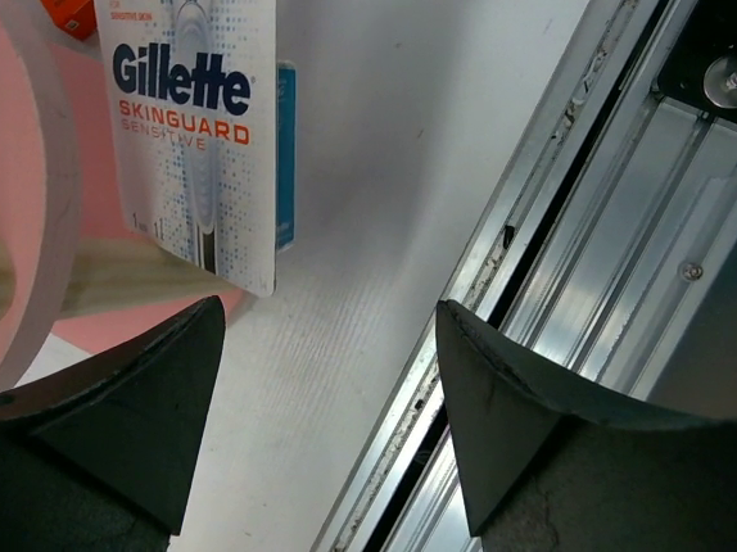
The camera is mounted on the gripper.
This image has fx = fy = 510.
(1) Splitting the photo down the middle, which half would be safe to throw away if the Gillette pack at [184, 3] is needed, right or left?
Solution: right
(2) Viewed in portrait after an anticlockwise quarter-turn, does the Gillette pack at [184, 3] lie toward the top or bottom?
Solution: bottom
